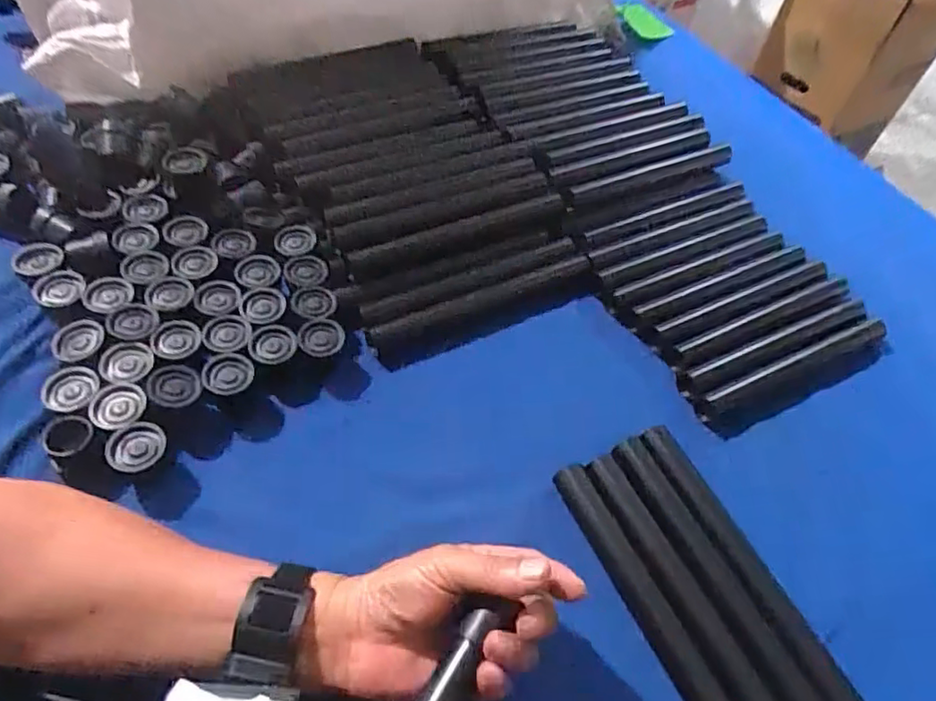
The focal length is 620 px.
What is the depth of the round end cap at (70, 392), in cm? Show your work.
Endpoints: (41, 390), (99, 389)
Real size: about 3.9 cm
Size in pixels = sqrt((99 - 41)^2 + (390 - 389)^2) = 58 px
Distance from the camera = focal length * real size / size in pixels = 620 * 3.9 / 58 = 41.7 cm
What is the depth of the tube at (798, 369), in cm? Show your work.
Endpoints: (698, 411), (885, 327)
Real size: about 18.2 cm
Size in pixels = sqrt((885 - 698)^2 + (411 - 327)^2) = 205 px
Distance from the camera = focal length * real size / size in pixels = 620 * 18.2 / 205 = 55.0 cm
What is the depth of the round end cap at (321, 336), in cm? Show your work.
Endpoints: (297, 338), (345, 338)
Real size: about 3.7 cm
Size in pixels = 345 - 297 = 48 px
Distance from the camera = focal length * real size / size in pixels = 620 * 3.7 / 48 = 47.8 cm
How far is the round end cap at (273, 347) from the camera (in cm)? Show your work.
Endpoints: (248, 346), (298, 346)
Real size: about 3.7 cm
Size in pixels = 298 - 248 = 50 px
Distance from the camera = focal length * real size / size in pixels = 620 * 3.7 / 50 = 45.9 cm
